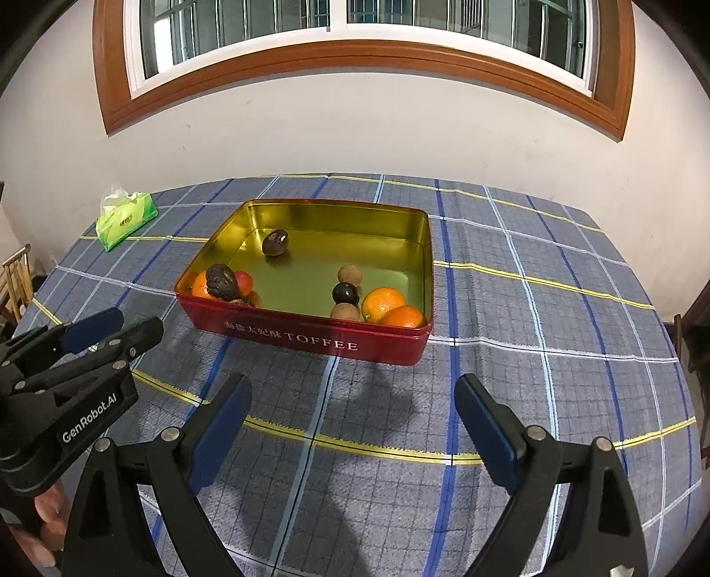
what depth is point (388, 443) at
Roughly 18.0 cm
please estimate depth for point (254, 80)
Roughly 44.3 cm
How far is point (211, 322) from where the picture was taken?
Roughly 23.0 cm
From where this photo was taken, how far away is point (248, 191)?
Roughly 45.9 cm
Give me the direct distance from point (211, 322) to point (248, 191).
Roughly 32.9 cm
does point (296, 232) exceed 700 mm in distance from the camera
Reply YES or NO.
NO
